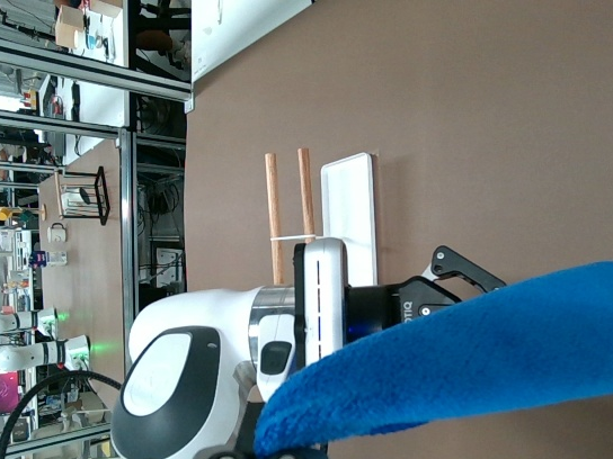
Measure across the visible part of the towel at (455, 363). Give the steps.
Real size ~ 3.5 cm
Edge pixels: (445, 310), (465, 416)
Apparent size = sqrt((465 - 445)**2 + (416 - 310)**2) = 108 px
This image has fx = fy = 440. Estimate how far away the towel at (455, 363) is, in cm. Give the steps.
Distance = focal length * real size / apparent size = 440 * 3.5 / 108 = 14.3 cm
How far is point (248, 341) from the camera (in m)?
0.310
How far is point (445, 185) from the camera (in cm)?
55.0
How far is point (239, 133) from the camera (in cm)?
95.7
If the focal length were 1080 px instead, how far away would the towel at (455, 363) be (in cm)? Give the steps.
Distance = focal length * real size / apparent size = 1080 * 3.5 / 108 = 35.0 cm
